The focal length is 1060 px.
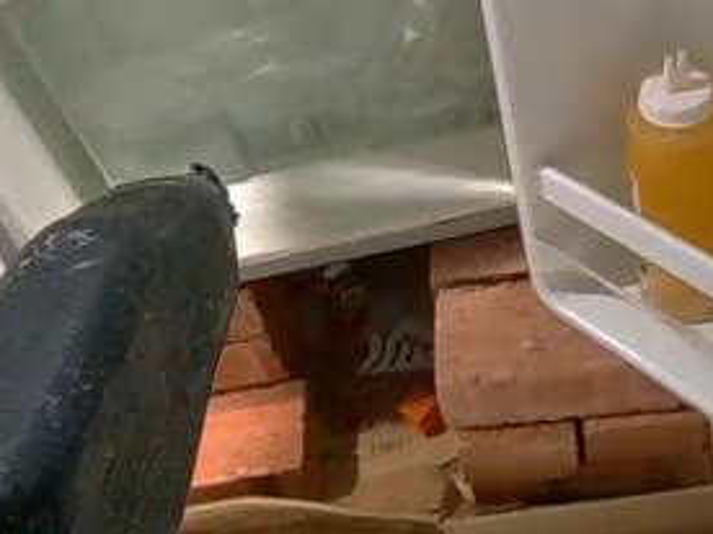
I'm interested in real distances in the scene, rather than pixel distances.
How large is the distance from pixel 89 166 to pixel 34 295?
32.95 inches

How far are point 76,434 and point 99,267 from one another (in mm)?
15

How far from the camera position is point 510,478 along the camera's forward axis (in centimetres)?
87.1

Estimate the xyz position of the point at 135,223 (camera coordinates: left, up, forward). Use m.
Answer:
(0.017, 0.004, 0.083)

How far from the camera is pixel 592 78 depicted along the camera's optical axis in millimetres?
545

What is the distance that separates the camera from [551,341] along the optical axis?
0.807 metres

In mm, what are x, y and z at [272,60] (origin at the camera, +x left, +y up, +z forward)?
(65, 163, 817)

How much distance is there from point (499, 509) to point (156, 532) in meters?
0.837

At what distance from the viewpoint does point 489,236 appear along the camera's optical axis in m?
0.863

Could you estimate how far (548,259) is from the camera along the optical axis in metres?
0.656

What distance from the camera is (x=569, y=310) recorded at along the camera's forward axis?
68.1cm

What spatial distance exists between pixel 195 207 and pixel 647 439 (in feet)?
2.586

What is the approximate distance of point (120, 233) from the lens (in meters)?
0.081

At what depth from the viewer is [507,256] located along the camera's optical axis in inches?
33.56

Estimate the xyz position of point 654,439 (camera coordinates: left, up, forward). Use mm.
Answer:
(-238, -137, 829)

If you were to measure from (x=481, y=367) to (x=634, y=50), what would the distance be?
0.343m

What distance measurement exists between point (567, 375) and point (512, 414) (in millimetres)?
58

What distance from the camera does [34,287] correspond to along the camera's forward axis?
0.074 meters
